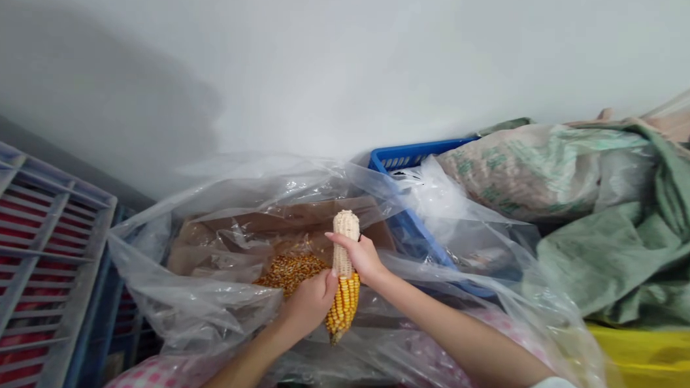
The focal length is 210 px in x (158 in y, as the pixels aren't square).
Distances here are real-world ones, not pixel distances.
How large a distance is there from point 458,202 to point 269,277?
1.978 ft

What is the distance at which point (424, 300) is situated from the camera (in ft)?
0.810

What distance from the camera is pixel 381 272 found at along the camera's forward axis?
0.908 feet

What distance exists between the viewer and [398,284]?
26.4 centimetres

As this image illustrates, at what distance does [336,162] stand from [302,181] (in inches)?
4.12

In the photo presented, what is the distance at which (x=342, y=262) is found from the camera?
0.304 metres

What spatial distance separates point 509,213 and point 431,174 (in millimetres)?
195

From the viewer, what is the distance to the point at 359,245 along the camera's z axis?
301mm

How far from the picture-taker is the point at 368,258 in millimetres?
289

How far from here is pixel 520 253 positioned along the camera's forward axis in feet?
1.001

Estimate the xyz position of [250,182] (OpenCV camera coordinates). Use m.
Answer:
(-0.233, -0.037, 0.521)

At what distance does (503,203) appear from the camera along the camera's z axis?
40.6cm

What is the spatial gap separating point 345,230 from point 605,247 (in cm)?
36.5

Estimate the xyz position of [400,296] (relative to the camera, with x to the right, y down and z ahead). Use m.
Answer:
(0.073, 0.179, 0.257)

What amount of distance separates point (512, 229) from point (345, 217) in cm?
29.7

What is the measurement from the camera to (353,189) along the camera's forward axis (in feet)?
1.648

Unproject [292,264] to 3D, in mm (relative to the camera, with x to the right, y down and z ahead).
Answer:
(-164, 291, 630)
